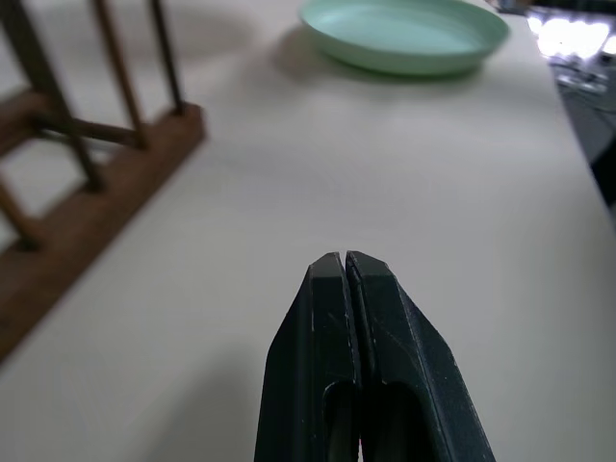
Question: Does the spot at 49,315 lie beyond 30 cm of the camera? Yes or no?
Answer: No.

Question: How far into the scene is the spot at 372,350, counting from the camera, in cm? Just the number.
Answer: 6

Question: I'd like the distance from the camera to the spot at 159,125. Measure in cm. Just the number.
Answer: 21

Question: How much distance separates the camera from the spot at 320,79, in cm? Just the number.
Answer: 31

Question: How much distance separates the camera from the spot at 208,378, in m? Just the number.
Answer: 0.13

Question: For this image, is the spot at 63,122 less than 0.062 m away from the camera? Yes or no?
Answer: No.

